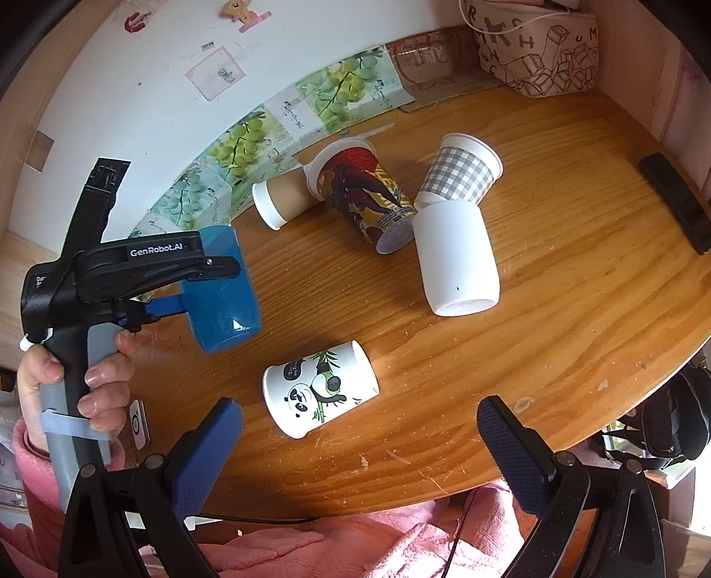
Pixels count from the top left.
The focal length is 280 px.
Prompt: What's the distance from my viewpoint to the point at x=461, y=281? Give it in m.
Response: 0.203 m

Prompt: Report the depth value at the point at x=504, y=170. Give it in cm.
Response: 27.6 cm

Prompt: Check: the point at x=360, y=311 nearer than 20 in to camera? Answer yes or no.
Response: Yes

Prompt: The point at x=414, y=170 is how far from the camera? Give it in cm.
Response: 32.5 cm

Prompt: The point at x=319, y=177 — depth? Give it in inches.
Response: 11.1 in

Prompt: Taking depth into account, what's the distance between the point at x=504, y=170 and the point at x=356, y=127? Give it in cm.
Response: 24.5 cm

